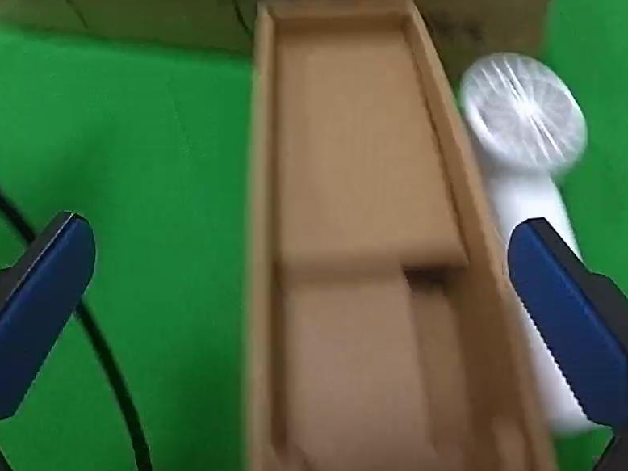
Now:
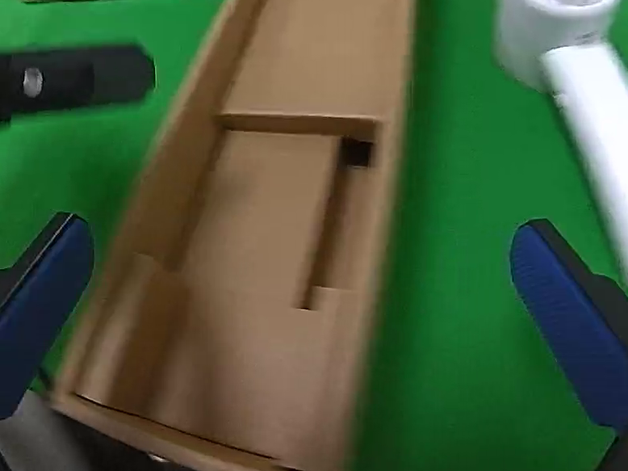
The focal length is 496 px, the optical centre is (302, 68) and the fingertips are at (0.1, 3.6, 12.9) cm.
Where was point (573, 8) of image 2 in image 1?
[523, 150]
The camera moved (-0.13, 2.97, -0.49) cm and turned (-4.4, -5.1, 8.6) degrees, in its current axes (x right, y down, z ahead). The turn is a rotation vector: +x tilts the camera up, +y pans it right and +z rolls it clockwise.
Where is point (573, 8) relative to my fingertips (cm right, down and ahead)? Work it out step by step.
Match in image 1: (523, 150)
Lens distortion: too large to triangulate
Estimated depth ≈ 17.5 cm
Right of the camera ≈ 10.8 cm
Down from the camera ≈ -2.4 cm
Offset = (right, down, depth) - fingertips = (10.8, -2.4, 17.5) - (0.1, 3.6, 12.9) = (10.7, -6.0, 4.6) cm
Between the fingers? no
